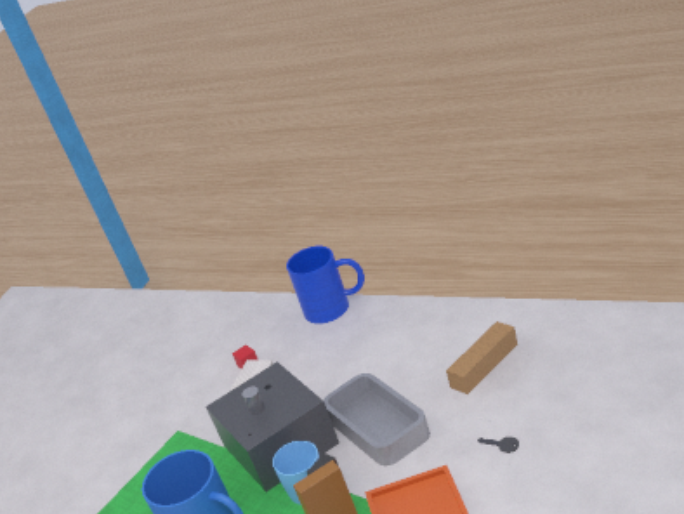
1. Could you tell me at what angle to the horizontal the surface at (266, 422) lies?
1°
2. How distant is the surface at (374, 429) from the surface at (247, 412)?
167 mm
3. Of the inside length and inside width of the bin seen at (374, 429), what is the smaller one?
68 mm
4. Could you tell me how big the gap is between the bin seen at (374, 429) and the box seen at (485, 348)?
68 mm
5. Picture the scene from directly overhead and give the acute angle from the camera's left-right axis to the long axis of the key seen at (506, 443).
17°
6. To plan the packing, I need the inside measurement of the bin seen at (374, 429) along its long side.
128 mm
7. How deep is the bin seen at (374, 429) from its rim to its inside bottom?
26 mm
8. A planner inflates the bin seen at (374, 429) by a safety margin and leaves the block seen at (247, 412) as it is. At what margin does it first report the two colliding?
13 mm
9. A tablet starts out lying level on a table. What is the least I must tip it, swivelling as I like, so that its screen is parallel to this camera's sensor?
59°
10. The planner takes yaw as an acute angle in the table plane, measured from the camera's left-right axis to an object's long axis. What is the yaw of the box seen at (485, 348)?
47°
